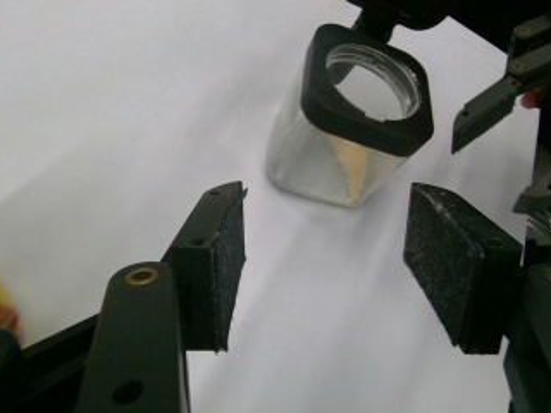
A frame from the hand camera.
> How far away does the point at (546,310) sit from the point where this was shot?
Maybe 0.060m.
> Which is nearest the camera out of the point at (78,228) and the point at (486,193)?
The point at (78,228).
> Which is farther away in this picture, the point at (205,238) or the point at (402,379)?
That would be the point at (402,379).
